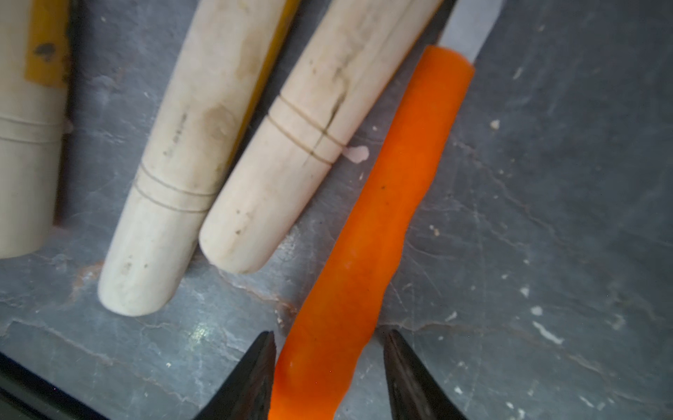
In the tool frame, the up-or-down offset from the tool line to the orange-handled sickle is 7.3 centimetres up.
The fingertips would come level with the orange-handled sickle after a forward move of 0.8 centimetres.
